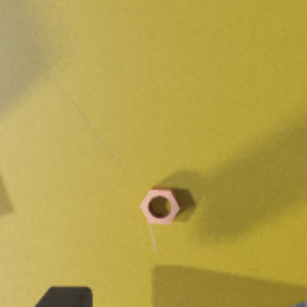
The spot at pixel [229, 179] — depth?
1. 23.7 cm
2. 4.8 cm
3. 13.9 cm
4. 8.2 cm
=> 3.
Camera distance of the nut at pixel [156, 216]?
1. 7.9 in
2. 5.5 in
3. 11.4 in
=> 2.
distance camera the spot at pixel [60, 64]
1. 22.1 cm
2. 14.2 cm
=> 2.
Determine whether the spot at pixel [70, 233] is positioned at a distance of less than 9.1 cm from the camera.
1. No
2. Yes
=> 1.
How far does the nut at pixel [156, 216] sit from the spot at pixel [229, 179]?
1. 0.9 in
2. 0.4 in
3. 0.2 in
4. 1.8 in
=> 1.
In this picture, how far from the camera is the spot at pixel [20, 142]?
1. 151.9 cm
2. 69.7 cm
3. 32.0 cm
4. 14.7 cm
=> 4.
